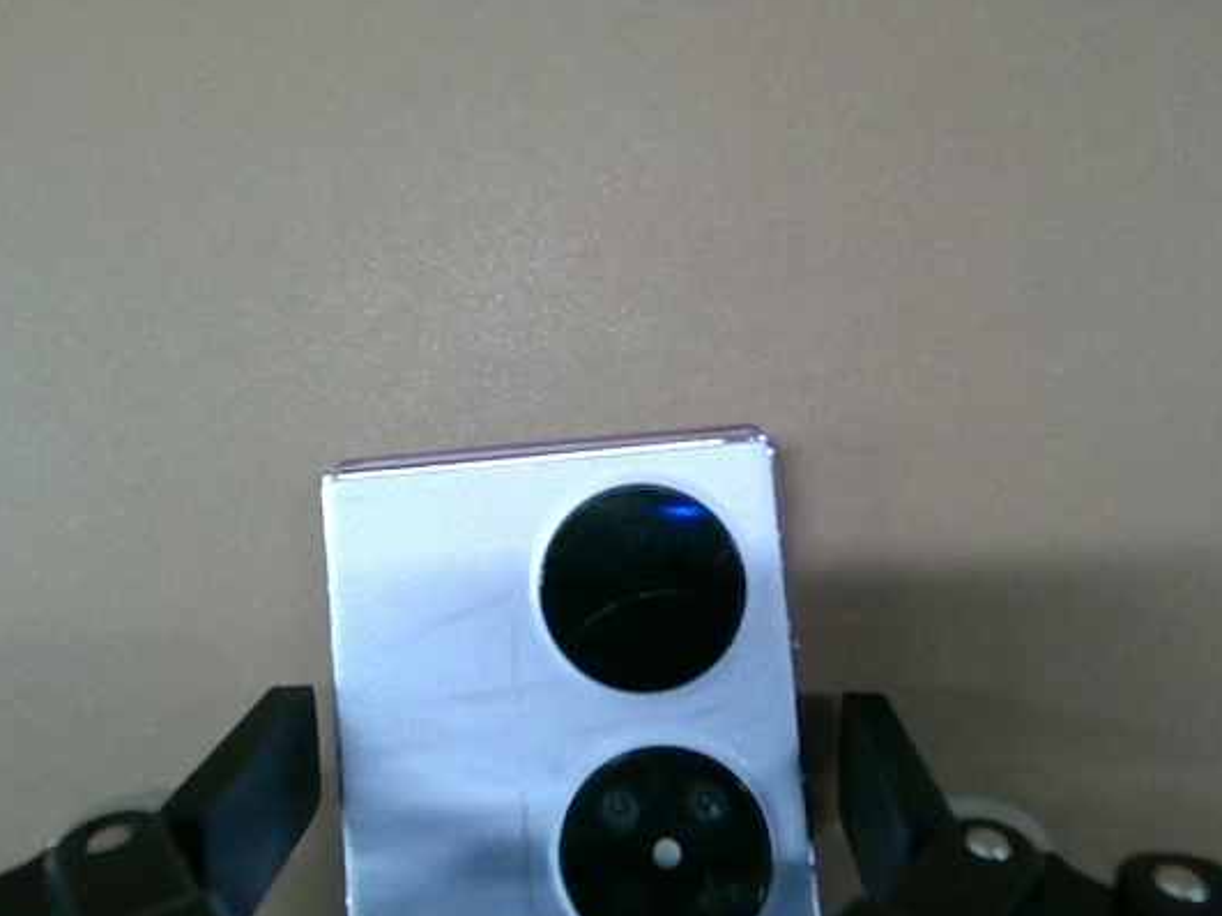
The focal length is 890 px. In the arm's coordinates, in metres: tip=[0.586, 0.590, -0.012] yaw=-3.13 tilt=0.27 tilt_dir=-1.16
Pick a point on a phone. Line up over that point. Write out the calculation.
Phone: at (445, 710)
Spot straight below the gripper: (586, 714)
Gap right in the picture ~ -0.017 m
Gap up in the picture ~ 0.007 m
Picture right, in the arm's axes = (cos(yaw), sin(yaw)) = (cos(-3.13), sin(-3.13)) = (-1.000, -0.012)
Picture up, in the arm's axes = (-sin(yaw), cos(yaw)) = (0.012, -1.000)
Move = gap right * picture right + gap up * picture up = -0.017 * (-1.000, -0.012) + 0.007 * (0.012, -1.000) = (0.017, -0.007) m
New position = tip + move = (0.586, 0.590) + (0.017, -0.007) = (0.603, 0.583) m
Distance to move = sqrt(0.017**2 + (-0.007)**2) = 0.018 m
Lined up before moving (within 0.02 m)? 0.018 < 0.02, so yes
